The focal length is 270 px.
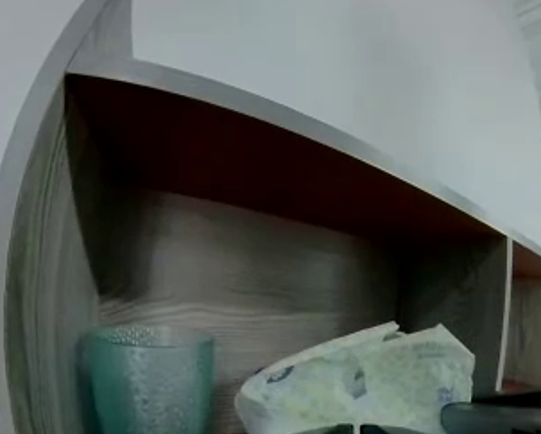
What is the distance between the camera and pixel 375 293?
27.3 cm

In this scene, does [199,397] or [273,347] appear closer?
[199,397]

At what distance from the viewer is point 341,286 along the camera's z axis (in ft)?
0.86

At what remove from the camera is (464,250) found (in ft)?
0.70

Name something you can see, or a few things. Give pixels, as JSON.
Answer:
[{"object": "teal glass cup", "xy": [149, 400]}]

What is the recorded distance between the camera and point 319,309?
0.25m

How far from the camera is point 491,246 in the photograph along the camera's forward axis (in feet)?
0.61

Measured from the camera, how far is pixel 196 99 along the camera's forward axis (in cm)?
11.1

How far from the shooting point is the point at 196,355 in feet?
0.46

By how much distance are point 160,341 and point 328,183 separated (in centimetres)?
15.6

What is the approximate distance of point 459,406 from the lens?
0.12 m

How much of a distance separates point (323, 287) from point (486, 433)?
0.617 feet

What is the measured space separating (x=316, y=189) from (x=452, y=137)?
1.067 ft

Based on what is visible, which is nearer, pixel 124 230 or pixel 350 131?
pixel 124 230

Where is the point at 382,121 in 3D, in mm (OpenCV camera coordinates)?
(127, -121, 312)

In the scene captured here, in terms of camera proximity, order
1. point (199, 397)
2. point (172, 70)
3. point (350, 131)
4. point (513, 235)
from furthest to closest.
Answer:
point (350, 131)
point (513, 235)
point (199, 397)
point (172, 70)

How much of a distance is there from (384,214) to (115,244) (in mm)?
205

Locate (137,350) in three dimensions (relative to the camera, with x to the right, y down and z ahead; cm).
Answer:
(-7.1, 6.2, 12.7)
